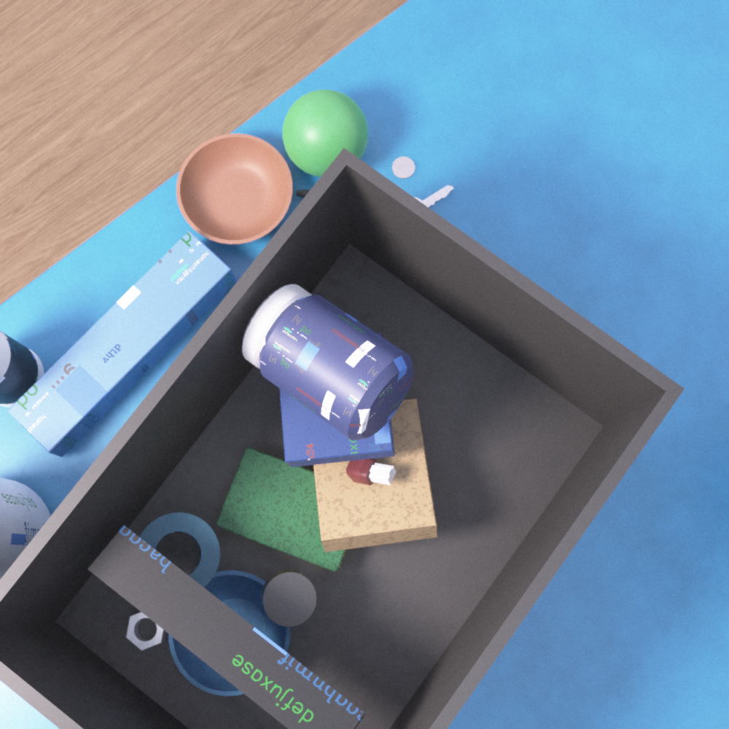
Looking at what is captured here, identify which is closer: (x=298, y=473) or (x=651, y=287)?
(x=298, y=473)

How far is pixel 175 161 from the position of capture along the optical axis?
1568 mm

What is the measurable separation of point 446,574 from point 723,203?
14.58 inches

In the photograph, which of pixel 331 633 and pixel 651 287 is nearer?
pixel 331 633

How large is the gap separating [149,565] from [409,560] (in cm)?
20.6

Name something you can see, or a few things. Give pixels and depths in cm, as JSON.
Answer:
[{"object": "coin", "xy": [403, 168], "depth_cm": 83.5}, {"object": "bowl", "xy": [234, 188], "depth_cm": 83.0}]

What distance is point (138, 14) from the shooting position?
1.613m

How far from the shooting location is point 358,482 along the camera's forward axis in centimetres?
72.9

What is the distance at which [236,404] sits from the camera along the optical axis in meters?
0.798

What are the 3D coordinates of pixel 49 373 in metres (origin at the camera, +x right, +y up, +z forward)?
(-0.234, -0.007, 0.769)

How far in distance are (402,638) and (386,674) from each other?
0.028 meters

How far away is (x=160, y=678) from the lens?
0.761 m

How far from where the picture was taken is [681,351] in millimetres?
810

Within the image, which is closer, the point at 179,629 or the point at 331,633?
the point at 179,629

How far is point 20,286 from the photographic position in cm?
153.2

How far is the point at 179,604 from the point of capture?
2.155 ft

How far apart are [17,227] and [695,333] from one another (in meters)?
1.086

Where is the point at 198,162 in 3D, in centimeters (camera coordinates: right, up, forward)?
(-13.1, 16.0, 82.0)
